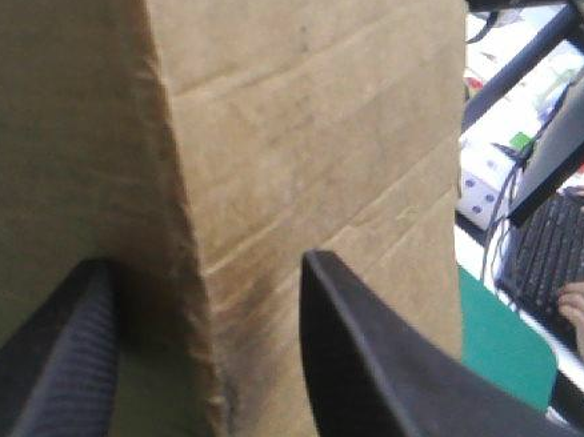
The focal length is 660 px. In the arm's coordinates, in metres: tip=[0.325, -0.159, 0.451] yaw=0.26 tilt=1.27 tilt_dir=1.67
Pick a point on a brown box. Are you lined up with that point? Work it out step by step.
Brown box: at (174, 59)
Spot straight below the gripper: (208, 302)
Gap right in the image ~ -0.026 m
Gap up in the image ~ 0.012 m
Image right, in the arm's axes = (cos(yaw), sin(yaw)) = (cos(0.26), sin(0.26)) = (0.966, 0.257)
Image up, in the arm's axes = (-sin(yaw), cos(yaw)) = (-0.257, 0.966)
Move = gap right * image right + gap up * image up = -0.026 * (0.966, 0.257) + 0.012 * (-0.257, 0.966) = (-0.028, 0.005) m
Goal = tip + move = (0.325, -0.159) + (-0.028, 0.005) = (0.297, -0.154) m
Distance to move = sqrt((-0.028)**2 + 0.005**2) = 0.028 m
Lined up (within 0.02 m)? 0.028 >= 0.02, so no
